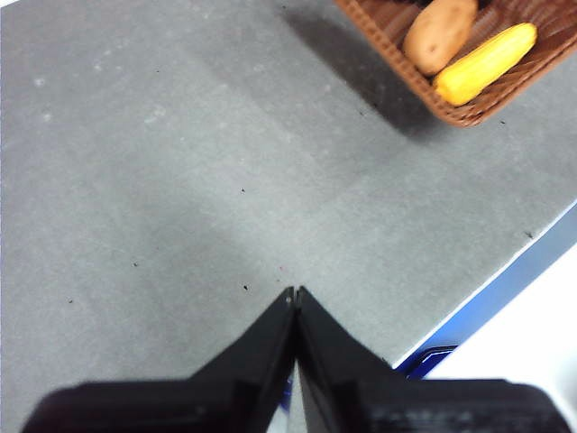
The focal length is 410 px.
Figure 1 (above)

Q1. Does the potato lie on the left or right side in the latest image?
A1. Right

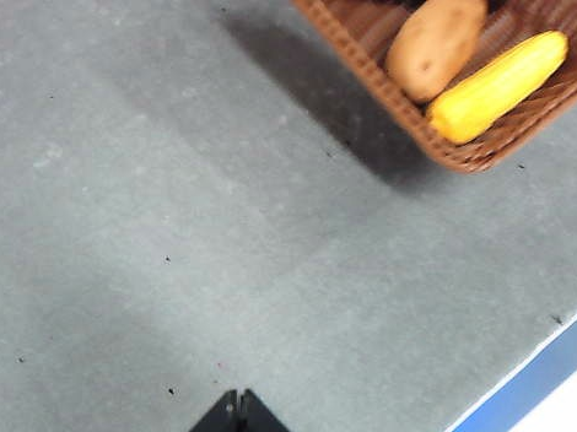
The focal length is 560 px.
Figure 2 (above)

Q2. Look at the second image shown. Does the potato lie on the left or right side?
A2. Right

